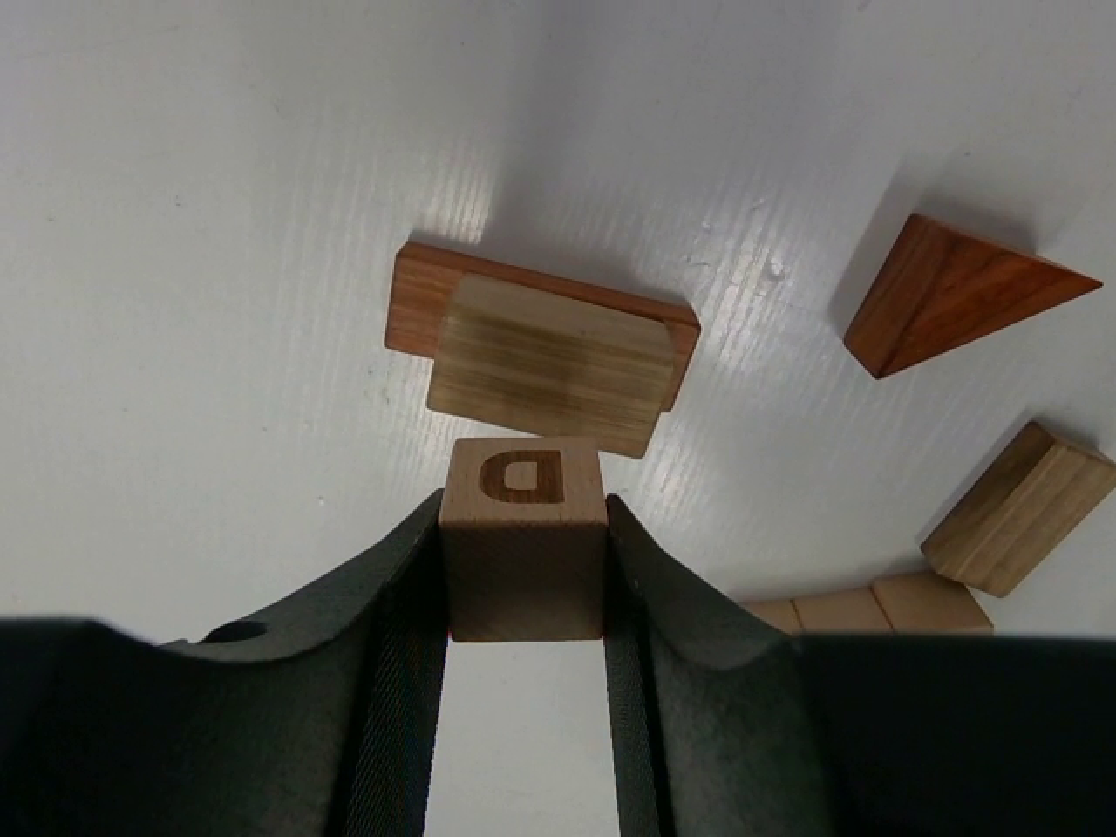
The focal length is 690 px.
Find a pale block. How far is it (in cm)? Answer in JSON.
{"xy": [520, 518], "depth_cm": 12.1}
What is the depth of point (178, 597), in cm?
27.3
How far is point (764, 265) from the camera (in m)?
0.202
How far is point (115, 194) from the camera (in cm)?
19.7
